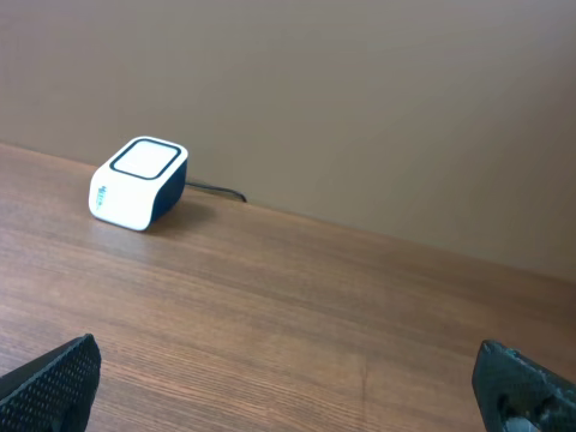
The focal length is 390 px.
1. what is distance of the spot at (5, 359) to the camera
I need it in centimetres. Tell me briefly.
The distance between the lens and the spot at (5, 359) is 29.4 centimetres.
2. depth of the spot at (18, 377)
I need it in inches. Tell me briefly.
The camera is separated from the spot at (18, 377) by 2.7 inches.
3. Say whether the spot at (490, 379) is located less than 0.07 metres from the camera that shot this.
No
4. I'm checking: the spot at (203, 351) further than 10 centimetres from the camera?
Yes
